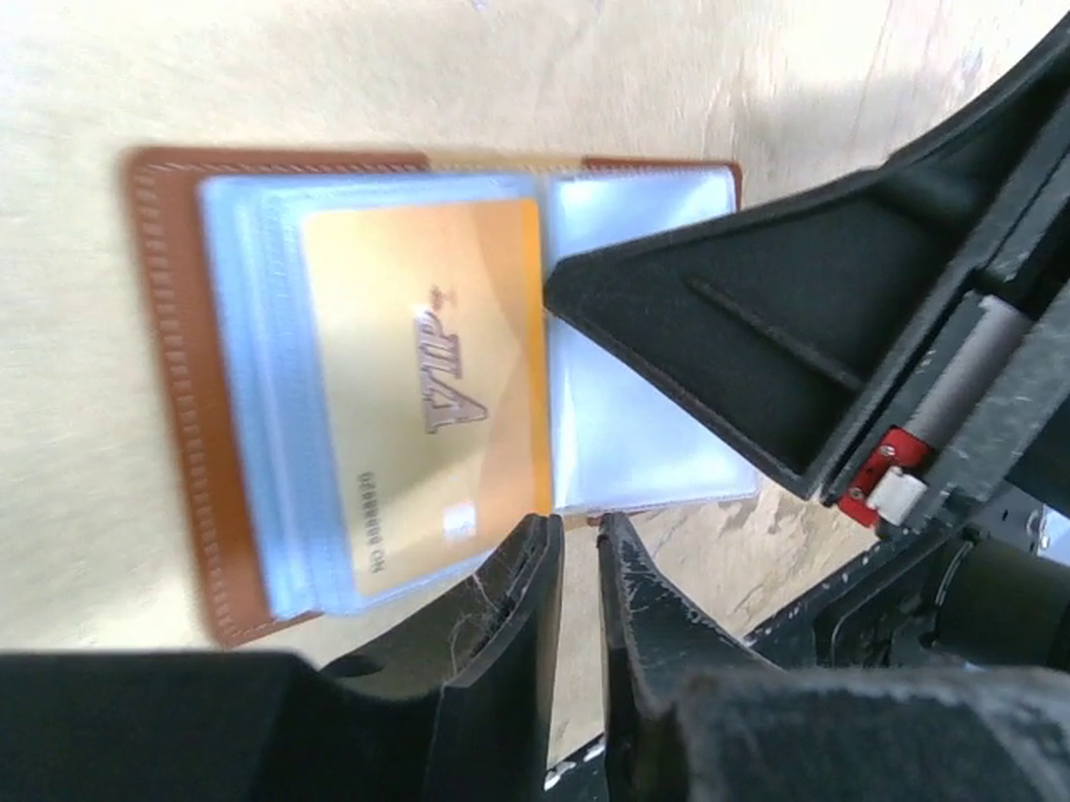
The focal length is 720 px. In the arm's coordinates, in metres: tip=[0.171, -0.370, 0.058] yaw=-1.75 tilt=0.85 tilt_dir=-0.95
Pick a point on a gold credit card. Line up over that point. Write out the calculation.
Gold credit card: at (422, 385)
Spot straight below the gripper: (481, 474)
Error right in the image ≈ -0.014 m
Error up in the image ≈ 0.025 m
Image right, in the arm's axes = (cos(yaw), sin(yaw)) = (cos(-1.75), sin(-1.75)) = (-0.178, -0.984)
Image up, in the arm's axes = (-sin(yaw), cos(yaw)) = (0.984, -0.178)
Move = error right × image right + error up × image up = -0.014 × (-0.178, -0.984) + 0.025 × (0.984, -0.178) = (0.027, 0.009) m
Goal = tip + move = (0.171, -0.370) + (0.027, 0.009) = (0.198, -0.361) m
Length of the move = √(0.027² + 0.009²) = 0.028 m
Lined up to begin with (within 0.02 m)? 0.028 ≥ 0.02, so no
